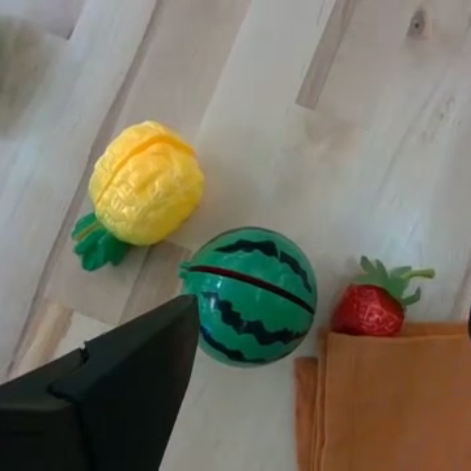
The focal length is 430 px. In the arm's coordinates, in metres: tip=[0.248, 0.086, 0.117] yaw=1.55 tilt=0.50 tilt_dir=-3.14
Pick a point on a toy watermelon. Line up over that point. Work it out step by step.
Toy watermelon: at (249, 275)
Going straight down, the gripper lands at: (321, 308)
Offset right in the picture: about -0.031 m
Offset up in the picture: about 0.014 m
Picture right, in the arm's axes = (cos(yaw), sin(yaw)) = (cos(1.55), sin(1.55)) = (0.021, 1.000)
Picture up, in the arm's axes = (-sin(yaw), cos(yaw)) = (-1.000, 0.021)
Move = offset right * picture right + offset up * picture up = -0.031 * (0.021, 1.000) + 0.014 * (-1.000, 0.021) = (-0.015, -0.031) m
New position = tip + move = (0.248, 0.086) + (-0.015, -0.031) = (0.233, 0.055) m
Distance to move = sqrt((-0.015)^2 + (-0.031)^2) = 0.034 m
Lined up before the move (within 0.02 m)? 0.034 >= 0.02, so no
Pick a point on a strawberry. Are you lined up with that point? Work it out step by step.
Strawberry: at (368, 314)
Going straight down, the gripper lands at: (321, 308)
Offset right in the picture: about 0.021 m
Offset up in the picture: about -0.003 m
Picture right, in the arm's axes = (cos(yaw), sin(yaw)) = (cos(1.55), sin(1.55)) = (0.021, 1.000)
Picture up, in the arm's axes = (-sin(yaw), cos(yaw)) = (-1.000, 0.021)
Move = offset right * picture right + offset up * picture up = 0.021 * (0.021, 1.000) + (-0.003) * (-1.000, 0.021) = (0.003, 0.021) m
New position = tip + move = (0.248, 0.086) + (0.003, 0.021) = (0.251, 0.107) m
Distance to move = sqrt(0.003^2 + 0.021^2) = 0.021 m
Lined up (within 0.02 m)? 0.021 >= 0.02, so no
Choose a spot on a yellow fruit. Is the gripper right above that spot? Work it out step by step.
Yellow fruit: at (147, 178)
Going straight down, the gripper lands at: (321, 308)
Offset right in the picture: about -0.077 m
Offset up in the picture: about 0.057 m
Picture right, in the arm's axes = (cos(yaw), sin(yaw)) = (cos(1.55), sin(1.55)) = (0.021, 1.000)
Picture up, in the arm's axes = (-sin(yaw), cos(yaw)) = (-1.000, 0.021)
Move = offset right * picture right + offset up * picture up = -0.077 * (0.021, 1.000) + 0.057 * (-1.000, 0.021) = (-0.059, -0.076) m
New position = tip + move = (0.248, 0.086) + (-0.059, -0.076) = (0.189, 0.010) m
Distance to move = sqrt((-0.059)^2 + (-0.076)^2) = 0.096 m
Lined up (within 0.02 m)? 0.096 >= 0.02, so no
